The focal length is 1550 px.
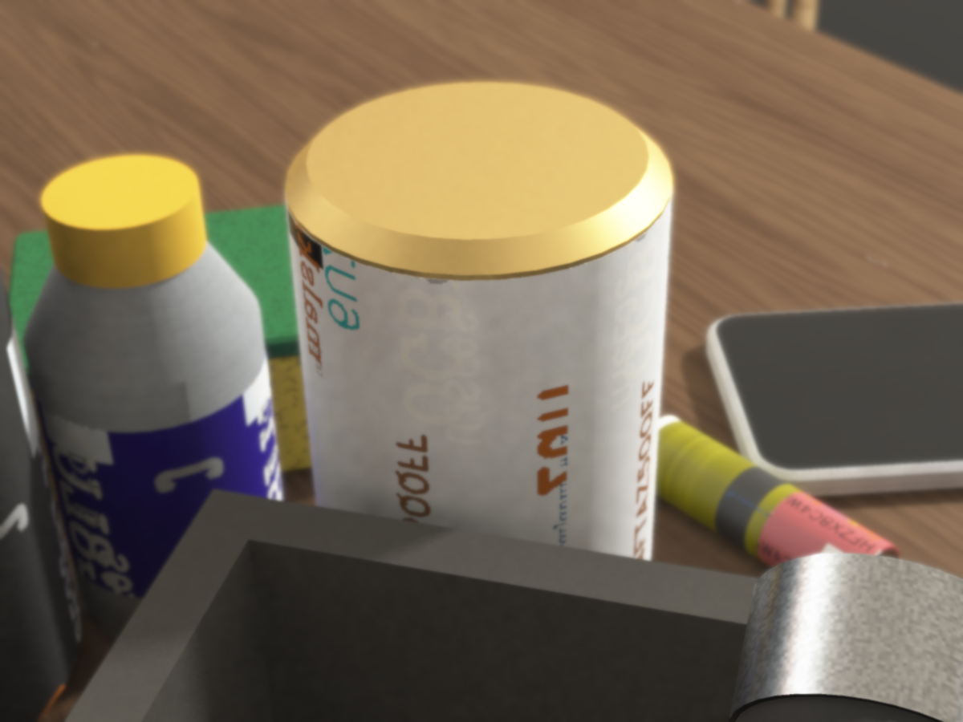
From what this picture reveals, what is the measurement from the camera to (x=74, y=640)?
1.071ft

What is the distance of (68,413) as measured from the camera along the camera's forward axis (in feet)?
1.001

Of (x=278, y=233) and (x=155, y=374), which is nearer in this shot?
(x=155, y=374)

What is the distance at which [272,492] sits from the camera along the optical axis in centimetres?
33.6

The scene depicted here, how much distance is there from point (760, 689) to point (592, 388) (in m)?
0.094

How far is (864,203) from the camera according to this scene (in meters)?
0.496

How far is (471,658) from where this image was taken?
255mm

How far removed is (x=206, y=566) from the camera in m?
0.248

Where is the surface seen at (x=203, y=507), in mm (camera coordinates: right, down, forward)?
(-47, 25, 260)

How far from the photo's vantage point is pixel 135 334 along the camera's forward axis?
11.71 inches

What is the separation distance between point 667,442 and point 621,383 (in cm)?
10.8

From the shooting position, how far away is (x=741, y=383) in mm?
402

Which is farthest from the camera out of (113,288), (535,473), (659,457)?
(659,457)

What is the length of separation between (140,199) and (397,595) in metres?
0.098

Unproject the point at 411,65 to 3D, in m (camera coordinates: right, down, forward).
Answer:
(-0.027, -0.113, 0.590)

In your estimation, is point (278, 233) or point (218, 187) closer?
point (278, 233)

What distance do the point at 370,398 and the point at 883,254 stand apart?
257 mm
